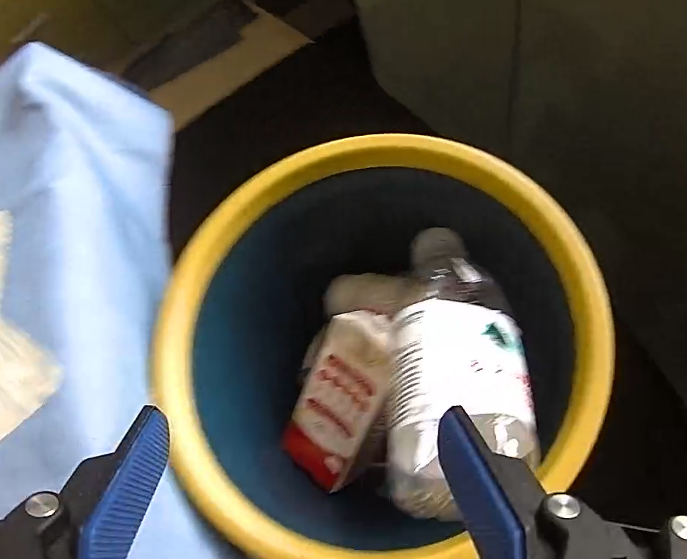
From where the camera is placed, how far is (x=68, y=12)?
42.86 inches

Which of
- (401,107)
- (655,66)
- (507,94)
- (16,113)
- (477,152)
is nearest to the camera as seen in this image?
(477,152)

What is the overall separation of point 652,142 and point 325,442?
0.46 m

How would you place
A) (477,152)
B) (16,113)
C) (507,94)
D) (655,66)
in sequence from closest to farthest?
(477,152) < (16,113) < (655,66) < (507,94)

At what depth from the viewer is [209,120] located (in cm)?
119.6

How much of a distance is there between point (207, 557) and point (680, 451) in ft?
2.76

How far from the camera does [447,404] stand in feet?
0.54

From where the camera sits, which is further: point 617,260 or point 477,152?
point 617,260

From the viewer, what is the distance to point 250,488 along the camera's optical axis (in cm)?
22.3

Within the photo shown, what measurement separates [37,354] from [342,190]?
0.19 meters

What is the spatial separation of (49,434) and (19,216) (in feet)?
0.46

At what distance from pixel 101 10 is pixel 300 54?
0.70 meters

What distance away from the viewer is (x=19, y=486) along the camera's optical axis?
157 mm

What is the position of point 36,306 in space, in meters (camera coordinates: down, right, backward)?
(0.012, -0.154, -0.193)

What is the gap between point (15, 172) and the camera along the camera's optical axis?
0.790 ft

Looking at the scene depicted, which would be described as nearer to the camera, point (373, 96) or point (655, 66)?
point (655, 66)

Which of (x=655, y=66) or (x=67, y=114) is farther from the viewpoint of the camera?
(x=655, y=66)

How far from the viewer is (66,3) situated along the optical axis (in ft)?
3.48

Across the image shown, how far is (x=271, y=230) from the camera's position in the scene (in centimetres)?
27.0

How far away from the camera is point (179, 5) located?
1.34 metres

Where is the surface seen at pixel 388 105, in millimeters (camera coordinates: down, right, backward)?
(-416, 112, -1041)

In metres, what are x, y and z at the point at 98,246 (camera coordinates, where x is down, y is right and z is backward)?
(-0.020, -0.138, -0.233)

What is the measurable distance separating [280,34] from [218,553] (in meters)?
1.42
